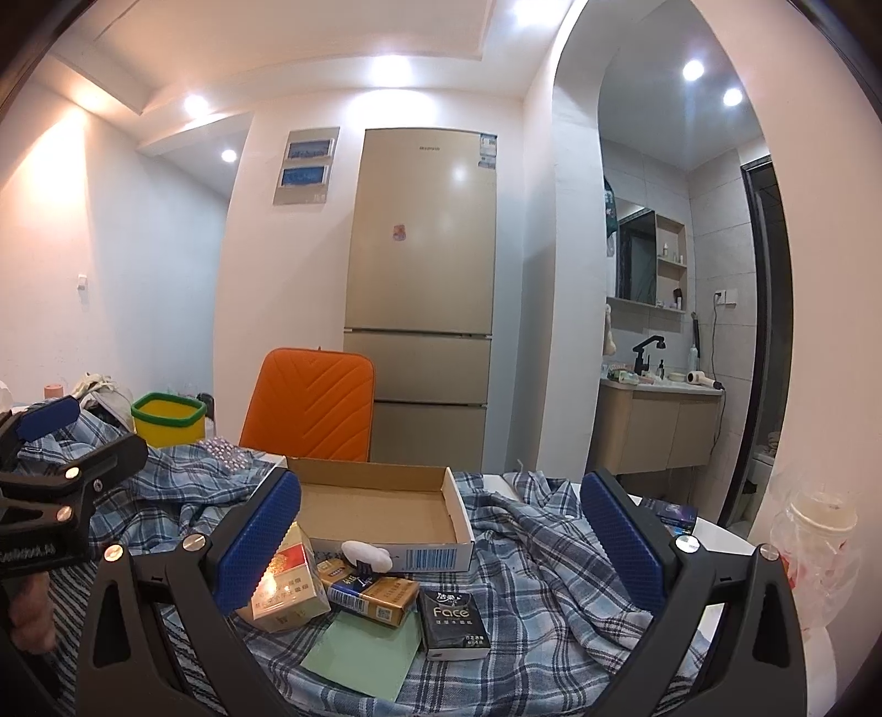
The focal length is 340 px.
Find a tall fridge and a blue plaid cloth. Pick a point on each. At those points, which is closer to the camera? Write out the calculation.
Tall fridge: at (424, 225), depth ≈ 111.7 cm
Blue plaid cloth: at (561, 621), depth ≈ 21.4 cm
Depths: 21.4 < 111.7
Answer: blue plaid cloth
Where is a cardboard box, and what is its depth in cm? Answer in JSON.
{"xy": [408, 511], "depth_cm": 41.4}
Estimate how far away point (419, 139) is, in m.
1.073
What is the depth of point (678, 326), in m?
1.712
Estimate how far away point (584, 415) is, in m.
1.297
